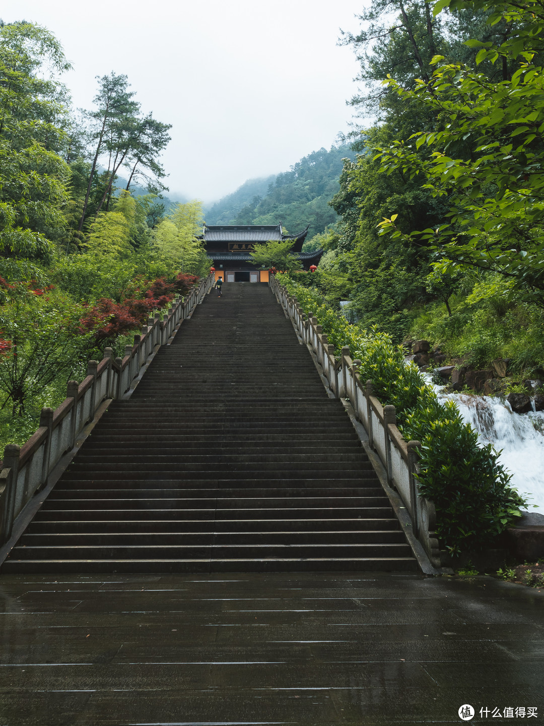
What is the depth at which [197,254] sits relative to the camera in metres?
29.5

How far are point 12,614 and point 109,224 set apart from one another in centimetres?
2409

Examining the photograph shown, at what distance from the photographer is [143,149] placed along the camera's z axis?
32656mm

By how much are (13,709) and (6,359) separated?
21.9 ft

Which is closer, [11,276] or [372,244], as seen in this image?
[11,276]

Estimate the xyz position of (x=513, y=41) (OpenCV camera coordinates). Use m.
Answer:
(1.89, -2.53, 3.28)

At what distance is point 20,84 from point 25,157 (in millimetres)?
2045

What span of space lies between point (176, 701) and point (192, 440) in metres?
5.39

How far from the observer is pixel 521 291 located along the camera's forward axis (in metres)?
7.84

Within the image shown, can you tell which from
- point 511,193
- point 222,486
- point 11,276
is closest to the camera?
point 511,193

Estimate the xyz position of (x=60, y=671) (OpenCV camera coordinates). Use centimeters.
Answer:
(-139, 202, 274)

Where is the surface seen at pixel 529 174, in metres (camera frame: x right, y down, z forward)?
(2.40, -1.76, 3.89)

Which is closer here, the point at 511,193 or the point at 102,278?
the point at 511,193

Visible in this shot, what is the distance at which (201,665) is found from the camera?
9.14ft

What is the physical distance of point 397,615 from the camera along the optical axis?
3.61 meters

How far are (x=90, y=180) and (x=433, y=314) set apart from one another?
23.7 m

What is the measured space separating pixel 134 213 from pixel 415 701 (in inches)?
1249

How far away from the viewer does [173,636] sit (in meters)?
3.19

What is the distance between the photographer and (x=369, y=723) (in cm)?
225

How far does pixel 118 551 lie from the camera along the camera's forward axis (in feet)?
16.4

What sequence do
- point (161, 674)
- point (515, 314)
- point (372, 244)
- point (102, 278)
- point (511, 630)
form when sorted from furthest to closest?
1. point (372, 244)
2. point (102, 278)
3. point (515, 314)
4. point (511, 630)
5. point (161, 674)

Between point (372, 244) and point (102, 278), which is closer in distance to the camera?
point (102, 278)

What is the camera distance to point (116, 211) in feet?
89.7
